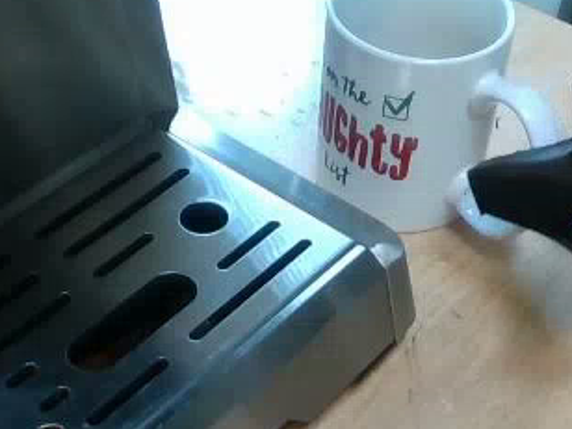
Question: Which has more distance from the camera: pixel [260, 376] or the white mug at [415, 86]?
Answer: the white mug at [415, 86]

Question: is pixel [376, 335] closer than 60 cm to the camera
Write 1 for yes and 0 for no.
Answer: 1

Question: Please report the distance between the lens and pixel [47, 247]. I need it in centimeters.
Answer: 41.8 cm

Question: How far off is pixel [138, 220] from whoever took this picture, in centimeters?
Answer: 43.2 cm

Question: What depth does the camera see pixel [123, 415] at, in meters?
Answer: 0.363 m

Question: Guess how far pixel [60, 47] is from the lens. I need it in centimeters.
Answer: 41.3 cm

